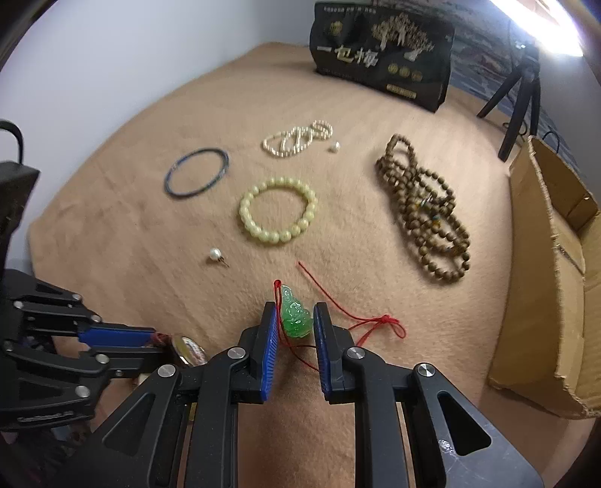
In this image, the depth of the spot at (422, 223) is roughly 0.16 m.
Relative to the camera, the spot at (208, 208) sits at a depth of 0.19 m.
Along the camera's viewing axis, the spot at (292, 331) is 0.13 m out.
Comparing the spot at (209, 348) and the spot at (306, 221), the more distant object is the spot at (306, 221).
Looking through the camera, the spot at (423, 324) is about 0.13 m away.
The camera is separated from the spot at (117, 312) by 0.15 m.
